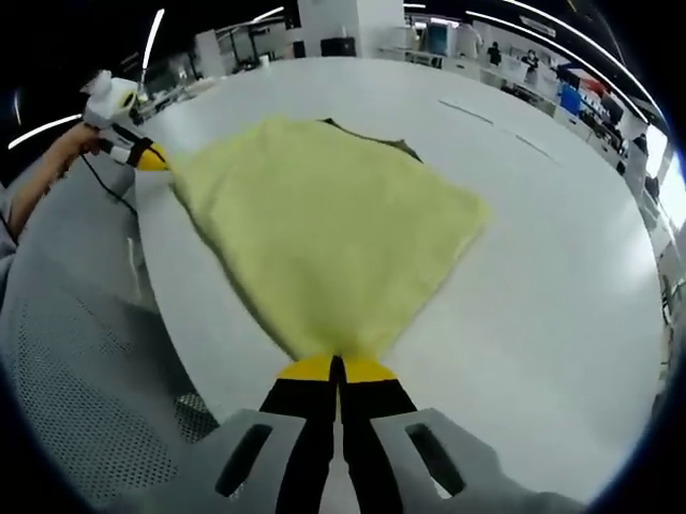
Quick one: how much further out is the spot at (174, 149) than the spot at (461, 367)? In meters, please. Number only.
0.242
I'm trying to tell which is farther from the camera, the spot at (202, 316) or the spot at (475, 114).
spot at (475, 114)
Does the spot at (453, 265) sit beyond the 0.4 m mark from the camera? Write 1 for yes and 0 for no.
0
Quick check: how far is the spot at (453, 265) from the spot at (475, 114)? In meters, please. Number only.
0.403
If I'm looking through this camera, how far away is the spot at (345, 322)? In meters, please. Number only.
0.132
